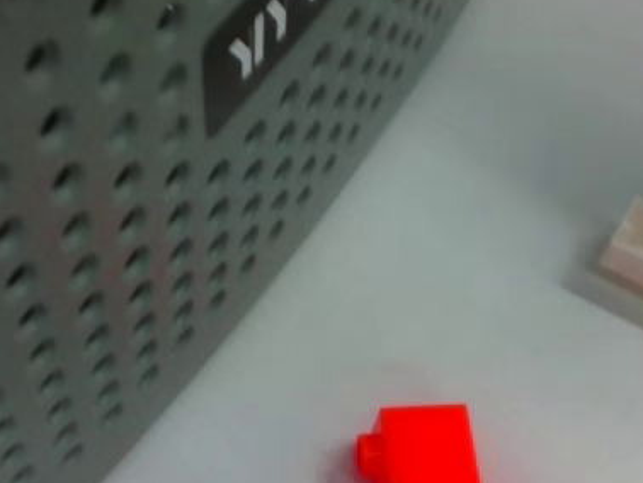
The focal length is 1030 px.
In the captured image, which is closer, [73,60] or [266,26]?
[73,60]

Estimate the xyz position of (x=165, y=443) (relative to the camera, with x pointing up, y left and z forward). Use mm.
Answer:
(-44, 34, 223)

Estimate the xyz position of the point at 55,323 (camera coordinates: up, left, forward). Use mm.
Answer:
(-12, 38, 144)

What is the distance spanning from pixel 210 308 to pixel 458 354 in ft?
0.23

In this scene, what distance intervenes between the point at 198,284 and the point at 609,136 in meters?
0.14

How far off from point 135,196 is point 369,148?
0.397ft

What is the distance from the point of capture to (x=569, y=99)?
0.945ft

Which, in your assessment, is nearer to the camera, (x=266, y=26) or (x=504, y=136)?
(x=266, y=26)

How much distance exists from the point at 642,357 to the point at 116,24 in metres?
0.17

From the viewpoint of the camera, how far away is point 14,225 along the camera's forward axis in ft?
0.40

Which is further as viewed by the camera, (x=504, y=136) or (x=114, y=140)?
(x=504, y=136)

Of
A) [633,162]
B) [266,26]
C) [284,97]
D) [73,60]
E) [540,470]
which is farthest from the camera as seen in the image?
[633,162]

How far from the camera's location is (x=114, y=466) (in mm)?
208

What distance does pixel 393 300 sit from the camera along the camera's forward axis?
249mm

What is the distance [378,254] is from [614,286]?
58 millimetres

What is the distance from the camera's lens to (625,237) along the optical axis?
252 mm

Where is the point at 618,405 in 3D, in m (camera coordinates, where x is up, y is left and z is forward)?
(-0.038, -0.067, 0.241)

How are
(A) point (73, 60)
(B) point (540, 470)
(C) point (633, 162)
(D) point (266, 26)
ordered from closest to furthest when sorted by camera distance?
(A) point (73, 60)
(D) point (266, 26)
(B) point (540, 470)
(C) point (633, 162)

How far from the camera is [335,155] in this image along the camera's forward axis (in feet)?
0.73

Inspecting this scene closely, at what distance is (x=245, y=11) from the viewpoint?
0.14 meters

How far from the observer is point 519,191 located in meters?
0.27

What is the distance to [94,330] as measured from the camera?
15.6 cm
